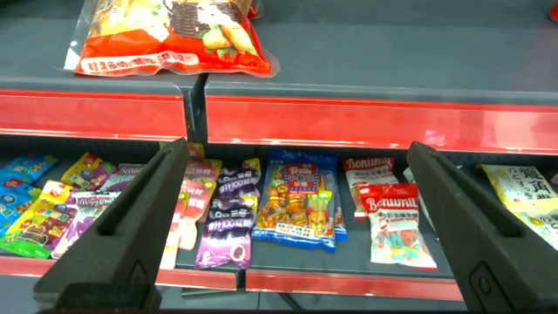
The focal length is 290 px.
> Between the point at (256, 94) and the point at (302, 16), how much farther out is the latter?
10.2 cm
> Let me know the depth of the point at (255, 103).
23.8 cm
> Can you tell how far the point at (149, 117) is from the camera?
24.9 cm
